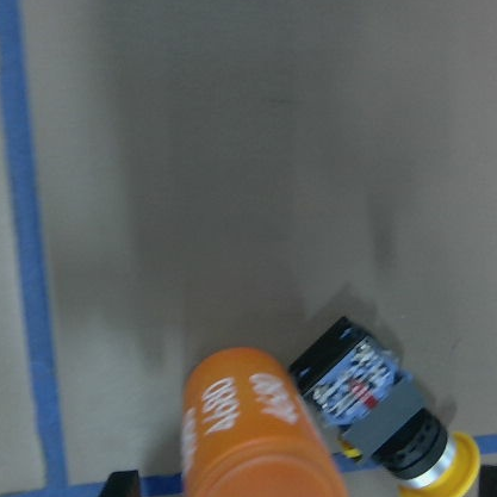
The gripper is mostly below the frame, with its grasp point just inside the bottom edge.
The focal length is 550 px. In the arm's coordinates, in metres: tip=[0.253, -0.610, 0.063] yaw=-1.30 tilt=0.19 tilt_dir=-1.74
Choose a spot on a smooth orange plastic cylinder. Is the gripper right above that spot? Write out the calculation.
Smooth orange plastic cylinder: at (265, 491)
Where the gripper would land: (304, 480)
Gap right in the picture ≈ -0.012 m
Gap up in the picture ≈ 0.000 m
Picture right, in the arm's axes = (cos(yaw), sin(yaw)) = (cos(-1.30), sin(-1.30)) = (0.267, -0.964)
Picture up, in the arm's axes = (-sin(yaw), cos(yaw)) = (0.964, 0.267)
Move = gap right * picture right + gap up * picture up = -0.012 * (0.267, -0.964) + 0.000 * (0.964, 0.267) = (-0.003, 0.012) m
New position = tip + move = (0.253, -0.610) + (-0.003, 0.012) = (0.250, -0.598) m
Distance to move = sqrt((-0.003)^2 + 0.012^2) = 0.012 m
Lined up (within 0.02 m)? 0.012 < 0.02, so yes
